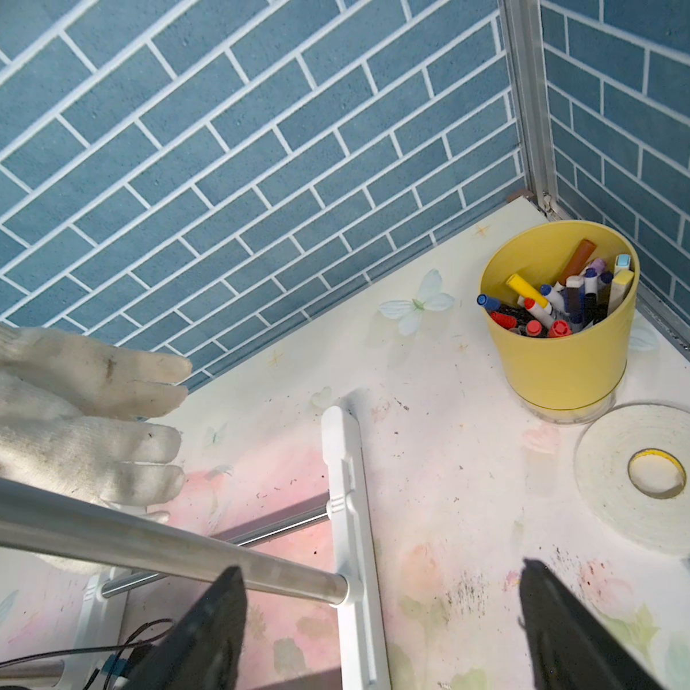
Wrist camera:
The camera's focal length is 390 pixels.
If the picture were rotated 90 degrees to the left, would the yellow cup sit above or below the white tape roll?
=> below
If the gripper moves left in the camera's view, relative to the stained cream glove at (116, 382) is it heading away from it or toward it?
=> toward it
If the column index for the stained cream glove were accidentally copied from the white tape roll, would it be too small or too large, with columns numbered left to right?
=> too large
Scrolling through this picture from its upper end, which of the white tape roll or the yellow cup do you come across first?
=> the yellow cup
